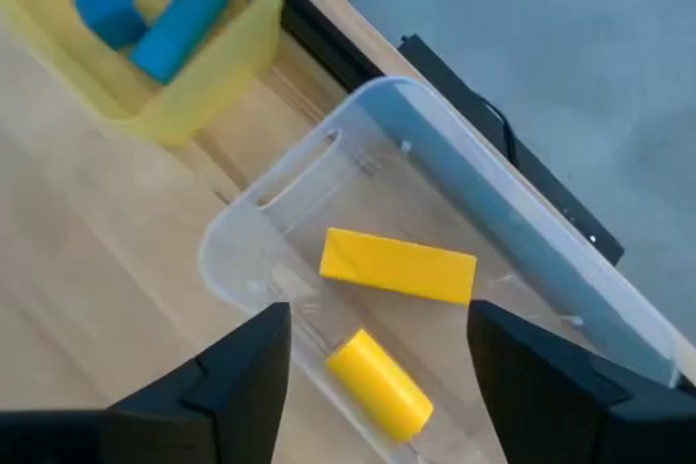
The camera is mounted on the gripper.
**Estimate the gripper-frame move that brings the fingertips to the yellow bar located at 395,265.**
Right: 2.1 centimetres, then down: 4.6 centimetres, then forward: 14.1 centimetres.

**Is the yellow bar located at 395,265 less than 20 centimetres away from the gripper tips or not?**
Yes.

